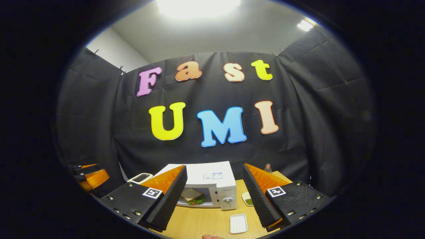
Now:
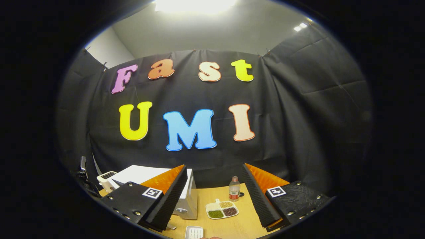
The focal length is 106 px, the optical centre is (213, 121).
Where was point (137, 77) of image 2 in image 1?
[163, 79]
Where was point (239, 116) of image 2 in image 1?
[264, 111]
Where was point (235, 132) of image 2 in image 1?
[262, 126]
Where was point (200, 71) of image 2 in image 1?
[225, 72]
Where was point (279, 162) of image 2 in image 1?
[300, 152]
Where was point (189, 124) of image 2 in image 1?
[222, 121]
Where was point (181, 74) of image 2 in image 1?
[208, 76]
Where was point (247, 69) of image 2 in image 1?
[266, 68]
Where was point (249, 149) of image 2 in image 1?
[275, 140]
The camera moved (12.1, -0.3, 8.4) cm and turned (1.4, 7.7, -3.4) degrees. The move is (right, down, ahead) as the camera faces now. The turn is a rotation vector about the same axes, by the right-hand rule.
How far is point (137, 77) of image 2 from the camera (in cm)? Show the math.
Match in image 1: (163, 79)
Lens distortion: too large to triangulate
Depth: about 62.3 cm
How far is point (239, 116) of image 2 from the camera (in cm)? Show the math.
Match in image 1: (264, 111)
Lens distortion: too large to triangulate
Depth: about 75.0 cm
